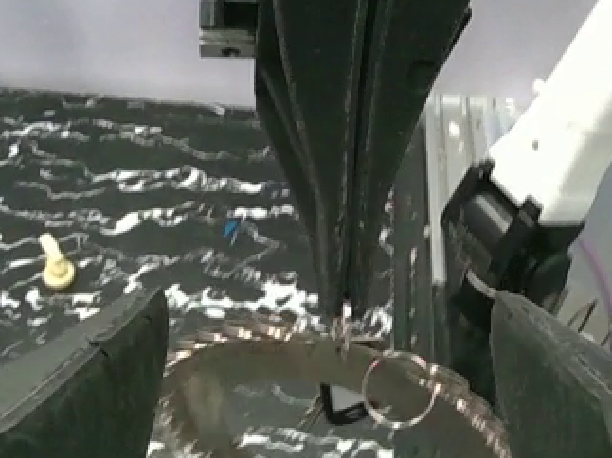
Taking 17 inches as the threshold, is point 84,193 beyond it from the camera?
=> yes
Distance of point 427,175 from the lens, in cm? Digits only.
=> 73
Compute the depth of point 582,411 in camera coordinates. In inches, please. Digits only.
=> 4
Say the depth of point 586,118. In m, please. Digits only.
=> 0.44
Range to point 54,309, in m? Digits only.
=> 0.59
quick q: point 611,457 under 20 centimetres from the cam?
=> yes
